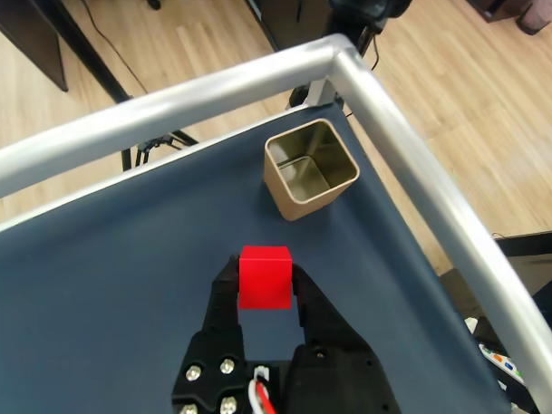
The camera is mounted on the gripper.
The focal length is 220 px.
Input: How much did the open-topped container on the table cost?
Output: Can't tell from the photo.
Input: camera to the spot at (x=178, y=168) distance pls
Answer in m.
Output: 0.288 m
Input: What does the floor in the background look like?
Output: It's a light, wood-look floor.
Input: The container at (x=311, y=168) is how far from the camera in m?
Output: 0.304 m
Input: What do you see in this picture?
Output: A black gripper holds a red block over a dark blue surface with an open, empty tan container near its corner, with silver metal bars around the edge and a wood-look floor beyond.
